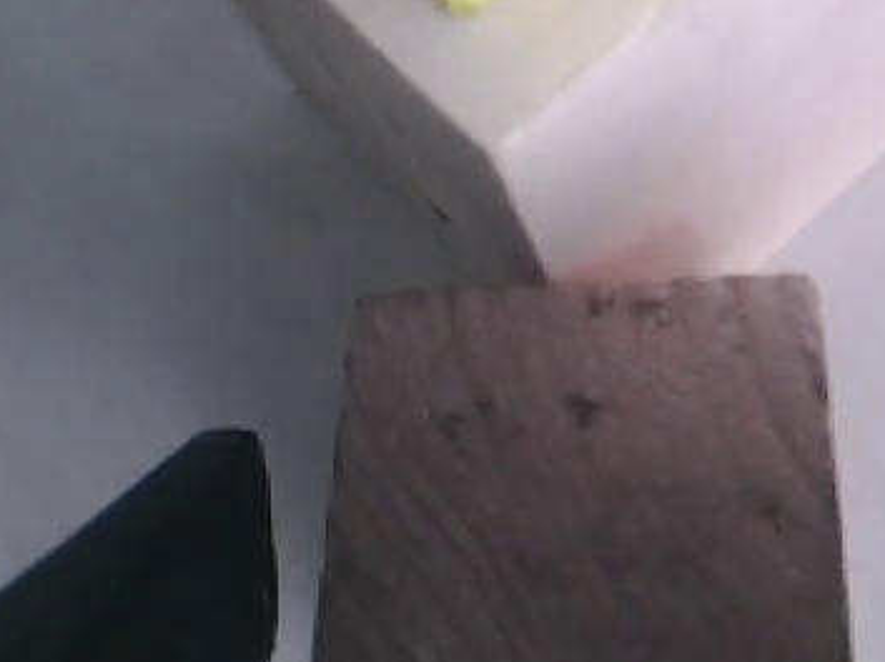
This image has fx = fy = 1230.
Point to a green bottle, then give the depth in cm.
The camera can't see the green bottle from here.

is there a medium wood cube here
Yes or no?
Yes.

